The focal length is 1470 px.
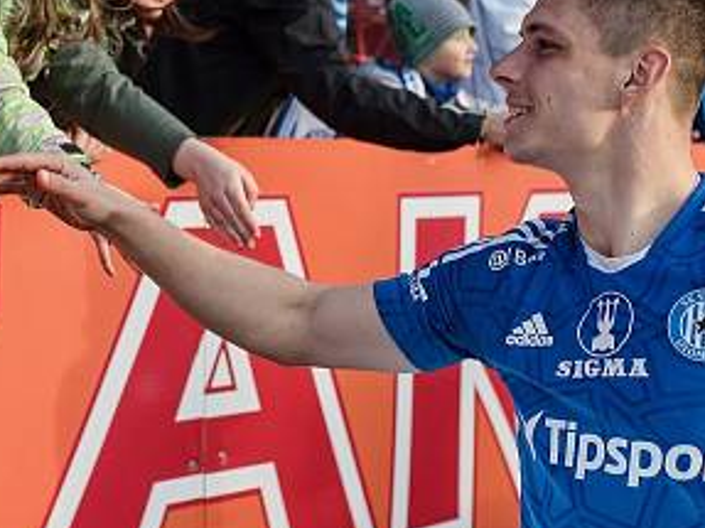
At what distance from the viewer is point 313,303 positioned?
2.23 m

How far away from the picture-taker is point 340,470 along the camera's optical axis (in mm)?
3420

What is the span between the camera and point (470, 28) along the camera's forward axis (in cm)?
453

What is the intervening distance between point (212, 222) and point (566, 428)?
27.6 inches

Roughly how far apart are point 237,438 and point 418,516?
73 cm

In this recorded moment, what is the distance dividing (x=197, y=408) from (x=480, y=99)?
83.2 inches

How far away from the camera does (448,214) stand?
3.82 metres

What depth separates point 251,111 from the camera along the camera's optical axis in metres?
3.78

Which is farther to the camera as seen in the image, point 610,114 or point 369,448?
point 369,448

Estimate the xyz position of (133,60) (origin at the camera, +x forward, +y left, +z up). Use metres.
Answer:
(3.76, 0.57, 0.53)

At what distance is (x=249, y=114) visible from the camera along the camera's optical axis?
3783mm

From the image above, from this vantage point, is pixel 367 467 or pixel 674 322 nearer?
pixel 674 322

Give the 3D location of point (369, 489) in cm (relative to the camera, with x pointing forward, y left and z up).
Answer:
(352, -3, -52)

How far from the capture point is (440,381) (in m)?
3.79

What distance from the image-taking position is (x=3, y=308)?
103 inches

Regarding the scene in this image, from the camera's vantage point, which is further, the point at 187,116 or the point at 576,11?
the point at 187,116

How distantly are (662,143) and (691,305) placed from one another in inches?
9.3

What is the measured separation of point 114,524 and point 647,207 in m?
1.34

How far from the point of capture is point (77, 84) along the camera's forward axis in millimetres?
2630

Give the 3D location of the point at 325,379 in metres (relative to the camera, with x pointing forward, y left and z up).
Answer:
(3.35, 0.06, -0.26)

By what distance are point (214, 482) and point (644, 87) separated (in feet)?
4.69
